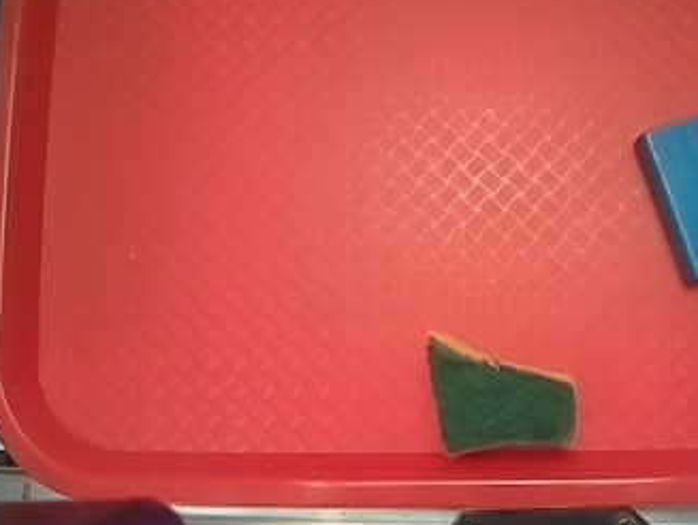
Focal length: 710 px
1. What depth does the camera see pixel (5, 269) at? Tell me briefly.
30.7 cm or so.
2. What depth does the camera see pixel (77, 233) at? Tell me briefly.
31.8 cm or so.
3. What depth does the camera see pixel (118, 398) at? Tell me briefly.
30.5 cm or so.
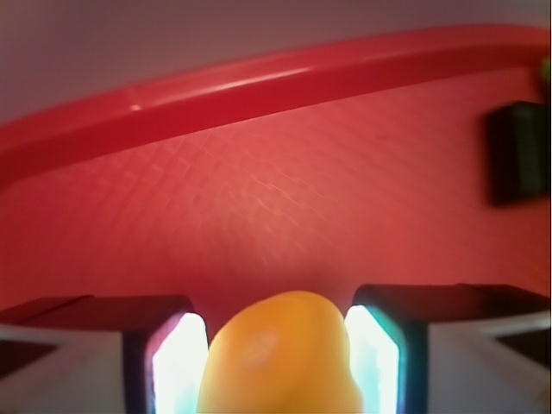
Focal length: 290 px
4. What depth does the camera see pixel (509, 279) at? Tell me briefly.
13.4 cm or so.
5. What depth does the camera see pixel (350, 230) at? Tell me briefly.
12.9 cm or so.
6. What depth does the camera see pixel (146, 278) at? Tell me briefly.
12.2 cm or so.
